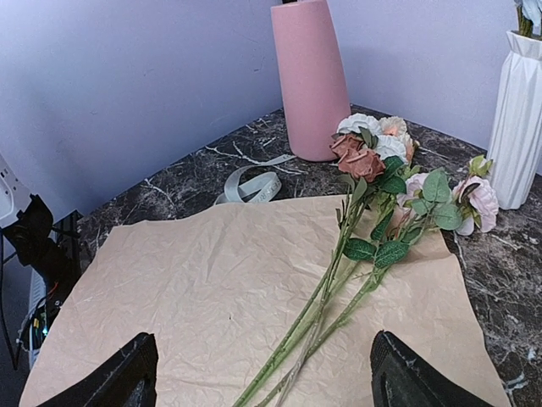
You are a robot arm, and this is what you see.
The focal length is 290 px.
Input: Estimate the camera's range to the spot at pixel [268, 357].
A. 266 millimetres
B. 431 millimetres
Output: A
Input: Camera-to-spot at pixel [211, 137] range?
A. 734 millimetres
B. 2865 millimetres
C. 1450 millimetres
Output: A
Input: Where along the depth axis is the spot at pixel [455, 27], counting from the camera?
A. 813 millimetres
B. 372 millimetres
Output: B
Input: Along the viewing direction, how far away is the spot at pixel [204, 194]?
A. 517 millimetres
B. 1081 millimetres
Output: A
